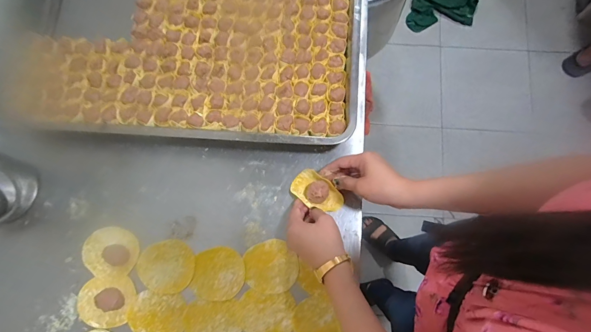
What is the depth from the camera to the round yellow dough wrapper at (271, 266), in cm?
48.7
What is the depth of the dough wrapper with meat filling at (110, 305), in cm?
47.1
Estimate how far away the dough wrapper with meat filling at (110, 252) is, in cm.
49.5
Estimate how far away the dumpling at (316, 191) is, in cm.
49.5
